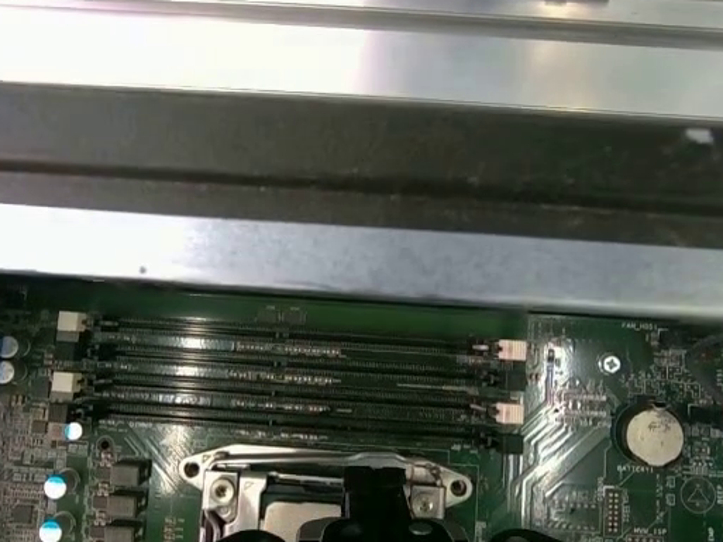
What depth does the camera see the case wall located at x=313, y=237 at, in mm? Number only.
54

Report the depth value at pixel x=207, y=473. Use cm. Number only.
19.0

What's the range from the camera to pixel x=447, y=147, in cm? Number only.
5.4

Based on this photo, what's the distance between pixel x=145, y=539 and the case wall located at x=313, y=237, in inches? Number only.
7.2

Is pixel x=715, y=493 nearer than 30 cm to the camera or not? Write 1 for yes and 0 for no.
1

